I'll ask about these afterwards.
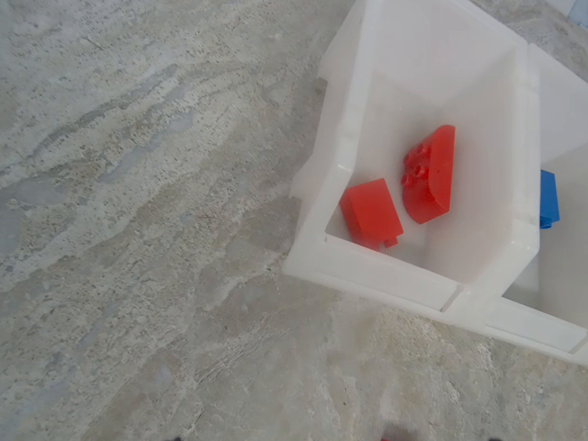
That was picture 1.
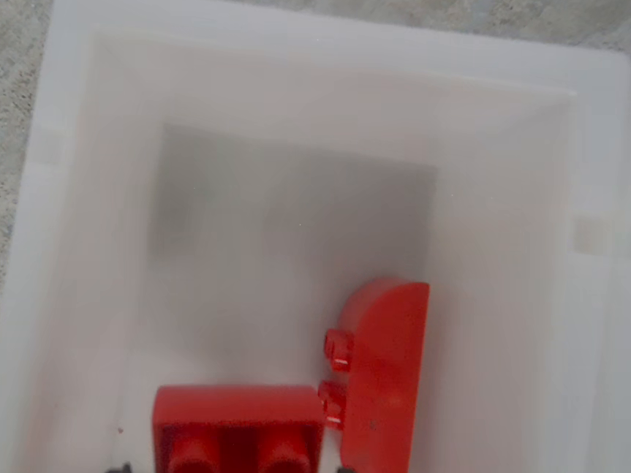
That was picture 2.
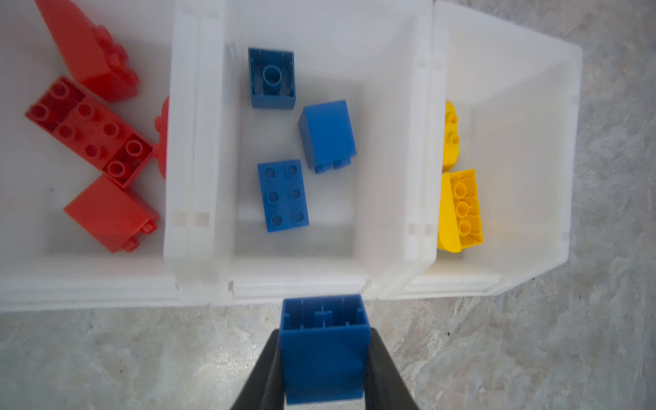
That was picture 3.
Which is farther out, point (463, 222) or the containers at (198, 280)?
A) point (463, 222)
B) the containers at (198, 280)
A
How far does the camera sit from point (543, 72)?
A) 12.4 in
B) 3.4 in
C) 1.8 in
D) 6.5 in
D
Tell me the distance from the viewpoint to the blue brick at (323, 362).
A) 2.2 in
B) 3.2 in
B
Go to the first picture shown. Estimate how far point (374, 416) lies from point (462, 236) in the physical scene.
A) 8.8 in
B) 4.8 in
B
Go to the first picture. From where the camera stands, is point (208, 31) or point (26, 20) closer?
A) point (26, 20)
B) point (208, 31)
A
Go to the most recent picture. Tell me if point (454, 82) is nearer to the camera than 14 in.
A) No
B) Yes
B
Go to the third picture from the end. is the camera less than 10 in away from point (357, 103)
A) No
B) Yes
B
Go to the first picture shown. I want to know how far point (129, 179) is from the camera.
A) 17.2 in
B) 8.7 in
B
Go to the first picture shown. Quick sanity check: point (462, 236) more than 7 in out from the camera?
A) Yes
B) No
A
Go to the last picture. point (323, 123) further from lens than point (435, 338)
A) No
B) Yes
A
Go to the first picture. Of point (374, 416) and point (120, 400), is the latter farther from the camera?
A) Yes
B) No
B
